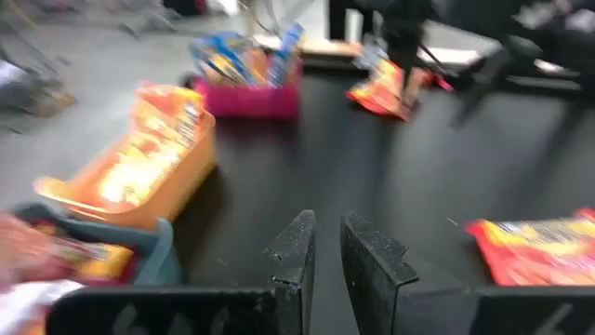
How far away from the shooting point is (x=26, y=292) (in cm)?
23.4

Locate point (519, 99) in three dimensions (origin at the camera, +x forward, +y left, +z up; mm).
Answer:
(562, -413, 134)

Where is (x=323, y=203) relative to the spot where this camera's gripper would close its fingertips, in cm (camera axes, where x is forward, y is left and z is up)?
(30.1, -2.1, -2.6)

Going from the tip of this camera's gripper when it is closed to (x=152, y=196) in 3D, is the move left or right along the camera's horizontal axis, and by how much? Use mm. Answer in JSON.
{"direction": "left", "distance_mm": 178}

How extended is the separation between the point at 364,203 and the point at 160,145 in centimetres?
29.6

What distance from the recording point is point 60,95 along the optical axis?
8.053 ft

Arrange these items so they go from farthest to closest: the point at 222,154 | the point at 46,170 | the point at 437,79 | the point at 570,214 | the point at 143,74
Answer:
the point at 143,74 → the point at 46,170 → the point at 437,79 → the point at 222,154 → the point at 570,214

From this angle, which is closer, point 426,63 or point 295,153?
point 295,153

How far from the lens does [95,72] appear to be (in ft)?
9.064

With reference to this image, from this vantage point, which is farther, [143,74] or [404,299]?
[143,74]

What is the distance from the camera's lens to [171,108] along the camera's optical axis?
0.428 m

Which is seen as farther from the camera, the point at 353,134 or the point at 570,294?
the point at 353,134

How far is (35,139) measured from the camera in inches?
80.16

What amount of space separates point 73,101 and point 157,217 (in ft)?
8.734

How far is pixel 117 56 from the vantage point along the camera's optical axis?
301.3 cm

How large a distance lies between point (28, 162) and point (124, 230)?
7.030ft

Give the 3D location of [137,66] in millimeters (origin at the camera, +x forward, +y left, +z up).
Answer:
(2807, 1531, 974)

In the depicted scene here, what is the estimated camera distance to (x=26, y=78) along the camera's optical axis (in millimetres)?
2553

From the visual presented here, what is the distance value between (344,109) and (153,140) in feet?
1.099

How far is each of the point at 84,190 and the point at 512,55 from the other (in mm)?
501

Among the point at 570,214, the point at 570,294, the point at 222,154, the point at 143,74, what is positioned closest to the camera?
the point at 570,294

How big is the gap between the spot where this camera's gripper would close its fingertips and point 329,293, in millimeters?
239

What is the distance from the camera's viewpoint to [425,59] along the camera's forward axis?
65.1cm

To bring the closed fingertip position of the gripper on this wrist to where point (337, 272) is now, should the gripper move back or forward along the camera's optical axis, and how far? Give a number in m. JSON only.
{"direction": "forward", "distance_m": 0.227}

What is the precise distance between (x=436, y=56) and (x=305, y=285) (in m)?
0.741

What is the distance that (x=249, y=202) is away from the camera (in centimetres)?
42.1

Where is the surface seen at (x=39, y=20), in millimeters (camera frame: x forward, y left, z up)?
(3922, 3424, 1960)
